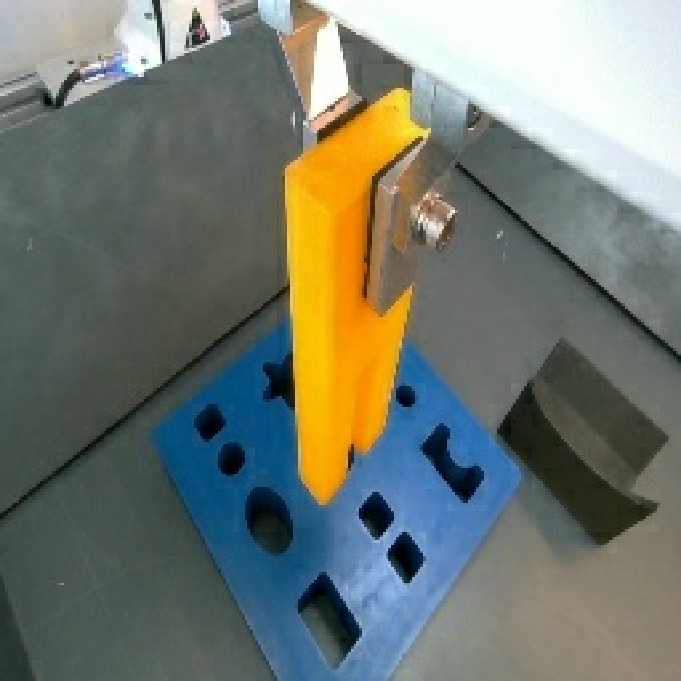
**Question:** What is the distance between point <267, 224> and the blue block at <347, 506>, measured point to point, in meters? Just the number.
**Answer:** 0.251

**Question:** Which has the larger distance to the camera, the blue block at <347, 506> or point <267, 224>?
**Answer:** point <267, 224>

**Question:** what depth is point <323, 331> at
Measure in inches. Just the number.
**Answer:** 5.5

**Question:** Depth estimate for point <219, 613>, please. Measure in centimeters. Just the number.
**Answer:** 33.9

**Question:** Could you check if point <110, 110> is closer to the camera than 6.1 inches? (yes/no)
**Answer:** no

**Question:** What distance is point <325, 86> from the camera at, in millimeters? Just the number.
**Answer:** 126

